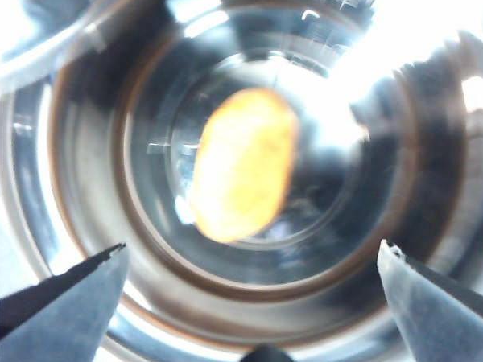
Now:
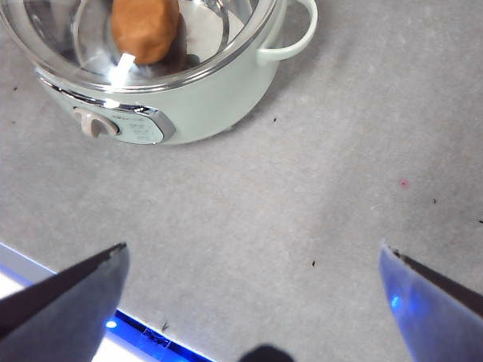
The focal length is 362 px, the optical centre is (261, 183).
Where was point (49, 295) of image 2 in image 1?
on the gripper
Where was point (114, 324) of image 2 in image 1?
on the gripper
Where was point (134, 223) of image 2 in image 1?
out of view
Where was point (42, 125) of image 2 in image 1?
hidden
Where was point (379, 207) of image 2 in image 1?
out of view
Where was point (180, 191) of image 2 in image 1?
hidden
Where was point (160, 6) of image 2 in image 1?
[277, 191]
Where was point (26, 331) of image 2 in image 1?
on the gripper
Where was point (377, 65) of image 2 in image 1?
out of view
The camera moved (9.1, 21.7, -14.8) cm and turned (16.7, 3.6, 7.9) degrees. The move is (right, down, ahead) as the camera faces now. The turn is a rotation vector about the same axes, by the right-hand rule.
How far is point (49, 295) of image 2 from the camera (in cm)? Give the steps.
In image 1: it moves with the camera, so can't triangulate
Depth ≈ 7.2 cm
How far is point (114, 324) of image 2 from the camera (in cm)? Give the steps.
In image 1: it moves with the camera, so can't triangulate
Depth ≈ 5.7 cm
